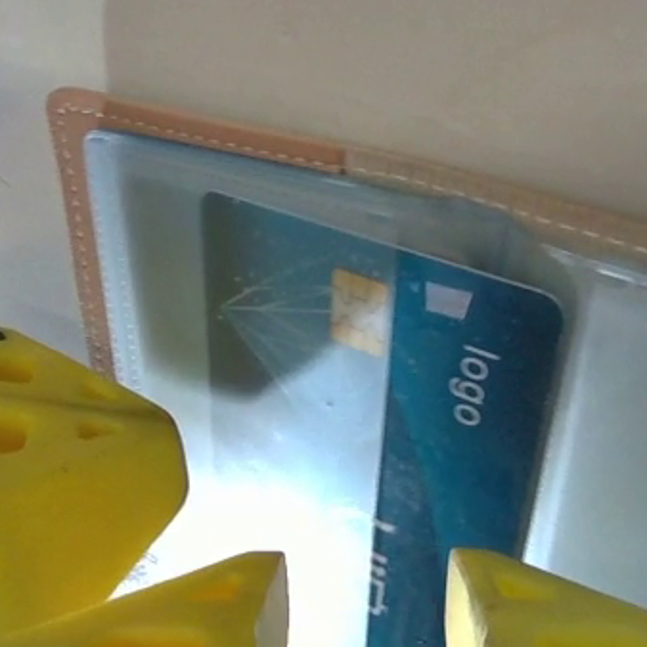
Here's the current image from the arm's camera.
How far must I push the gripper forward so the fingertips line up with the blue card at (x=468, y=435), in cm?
1.2 cm.
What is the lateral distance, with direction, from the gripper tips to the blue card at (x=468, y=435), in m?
0.013 m to the right.
